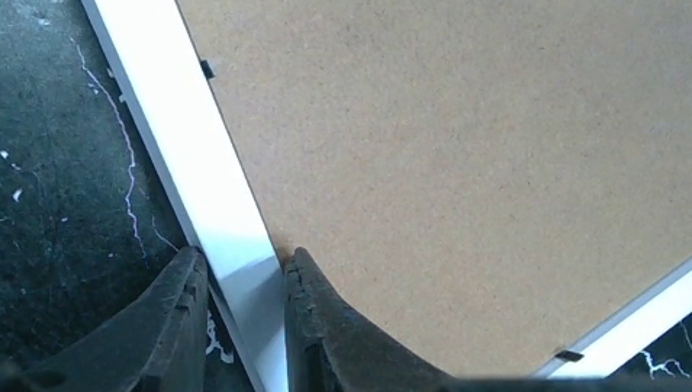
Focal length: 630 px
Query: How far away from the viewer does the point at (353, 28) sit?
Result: 6.1 inches
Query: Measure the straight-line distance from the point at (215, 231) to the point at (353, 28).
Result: 2.3 inches
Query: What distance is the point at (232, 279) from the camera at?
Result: 5.9 inches
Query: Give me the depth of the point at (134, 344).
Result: 3.3 inches
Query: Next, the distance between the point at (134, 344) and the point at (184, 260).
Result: 1.8 inches
